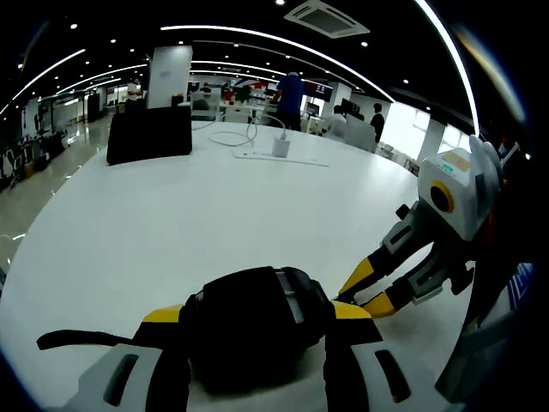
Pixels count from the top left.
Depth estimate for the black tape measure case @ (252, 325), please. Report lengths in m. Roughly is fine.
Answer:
0.06 m
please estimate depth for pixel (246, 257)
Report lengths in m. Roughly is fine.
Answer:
0.20 m
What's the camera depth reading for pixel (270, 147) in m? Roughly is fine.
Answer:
0.58 m
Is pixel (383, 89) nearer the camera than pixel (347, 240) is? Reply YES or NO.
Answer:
NO
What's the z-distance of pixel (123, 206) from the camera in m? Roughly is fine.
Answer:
0.22 m
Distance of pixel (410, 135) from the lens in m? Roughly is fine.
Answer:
3.69 m
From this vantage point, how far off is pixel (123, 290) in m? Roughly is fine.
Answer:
0.13 m
